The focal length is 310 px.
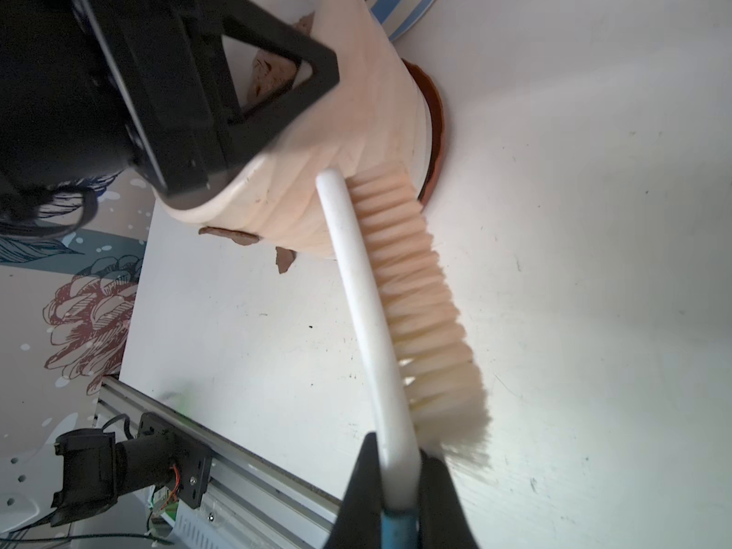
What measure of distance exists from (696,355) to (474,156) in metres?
0.216

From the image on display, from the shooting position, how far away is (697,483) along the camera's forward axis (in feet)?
0.555

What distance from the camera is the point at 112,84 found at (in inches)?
4.26

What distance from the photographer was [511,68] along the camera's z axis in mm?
276

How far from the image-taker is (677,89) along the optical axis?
0.656ft

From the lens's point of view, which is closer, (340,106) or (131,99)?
(131,99)

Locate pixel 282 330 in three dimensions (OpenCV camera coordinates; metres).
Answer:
(-0.102, 0.066, 0.408)

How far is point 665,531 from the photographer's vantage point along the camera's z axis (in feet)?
0.575

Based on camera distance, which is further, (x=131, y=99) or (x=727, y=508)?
(x=727, y=508)

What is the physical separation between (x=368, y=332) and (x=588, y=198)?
23.3cm

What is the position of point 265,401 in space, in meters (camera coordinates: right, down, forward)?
(-0.123, 0.148, 0.408)

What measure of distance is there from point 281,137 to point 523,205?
19.8 cm

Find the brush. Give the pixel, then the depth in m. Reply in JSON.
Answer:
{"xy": [371, 310], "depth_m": 0.085}

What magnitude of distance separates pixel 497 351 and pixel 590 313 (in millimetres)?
74

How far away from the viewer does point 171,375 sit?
1.819 feet

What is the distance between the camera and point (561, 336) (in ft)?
0.732

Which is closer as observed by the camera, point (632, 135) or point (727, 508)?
point (727, 508)

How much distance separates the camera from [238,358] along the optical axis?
0.452m
